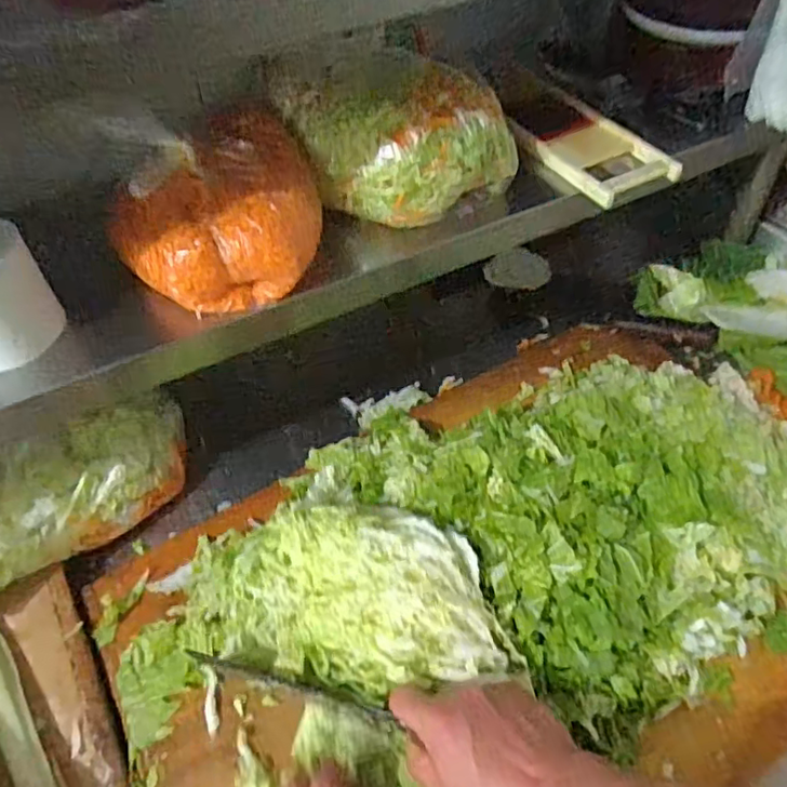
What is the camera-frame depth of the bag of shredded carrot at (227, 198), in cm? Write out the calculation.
Edge pixels: (133, 274), (308, 155)
Actual span across the view ≈ 18.9 cm
Span in pixels = √((308 - 133)² + (274 - 155)²) = 212 px
Focal length ≈ 640 px
Depth = focal length · actual span / span in pixels = 640 · 18.9 / 212 = 57.1 cm
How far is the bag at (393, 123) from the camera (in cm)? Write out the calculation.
Edge pixels: (272, 103), (501, 104)
Actual span across the view ≈ 22.0 cm
Span in pixels = √((501 - 272)² + (104 - 103)²) = 229 px
Depth = focal length · actual span / span in pixels = 640 · 22.0 / 229 = 61.5 cm
